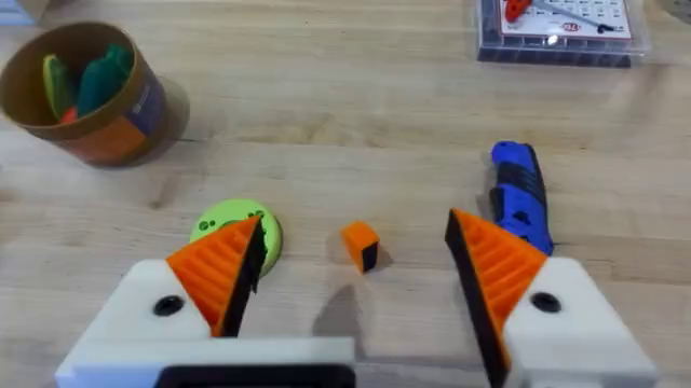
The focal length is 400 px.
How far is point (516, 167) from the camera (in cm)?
39.7
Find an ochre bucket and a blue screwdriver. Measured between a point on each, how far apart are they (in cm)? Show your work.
Ochre bucket: pixel (103, 119), depth ≈ 37.9 cm
Blue screwdriver: pixel (518, 194), depth ≈ 38.4 cm
Gap in the image plane ≈ 40.8 cm
Depth gap = 38.4 - 37.9 = 0.5 cm
Total distance = √(gap in the image plane² + depth gap²) = √(40.8² + 0.5²) = 40.8 cm
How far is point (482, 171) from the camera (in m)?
0.434
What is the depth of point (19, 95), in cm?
40.6
